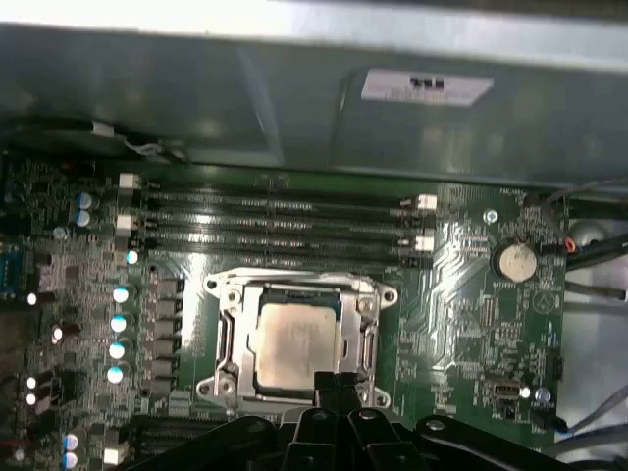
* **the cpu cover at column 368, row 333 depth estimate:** 7.9 inches.
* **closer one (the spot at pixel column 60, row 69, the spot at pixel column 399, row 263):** The spot at pixel column 60, row 69.
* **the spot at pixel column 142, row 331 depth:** 8.1 inches.
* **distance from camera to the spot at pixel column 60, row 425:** 8.0 inches.
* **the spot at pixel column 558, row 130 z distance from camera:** 4.7 inches.
